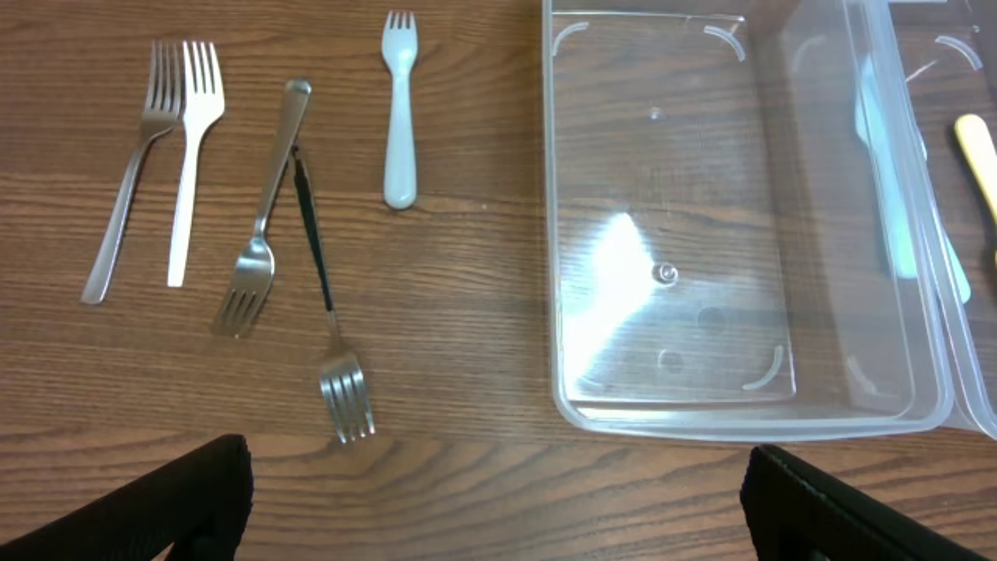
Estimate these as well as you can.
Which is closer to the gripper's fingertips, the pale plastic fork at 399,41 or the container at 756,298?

The container

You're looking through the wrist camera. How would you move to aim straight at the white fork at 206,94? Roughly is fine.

Left by 21 cm and up by 4 cm

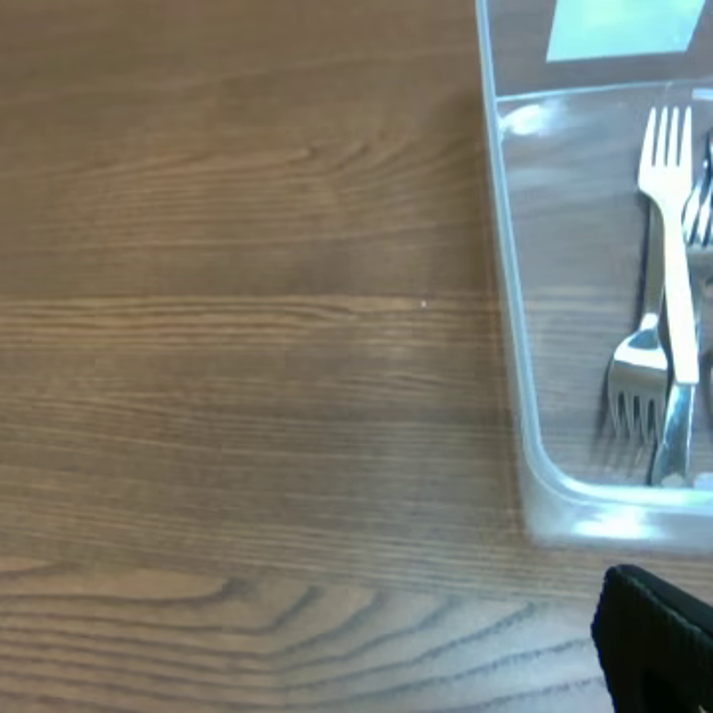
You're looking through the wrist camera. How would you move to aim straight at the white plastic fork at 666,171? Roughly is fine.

Right by 22 cm and up by 1 cm

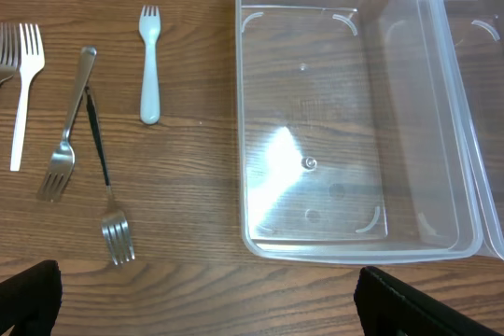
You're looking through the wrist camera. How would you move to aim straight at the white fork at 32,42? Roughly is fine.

Left by 21 cm and up by 5 cm

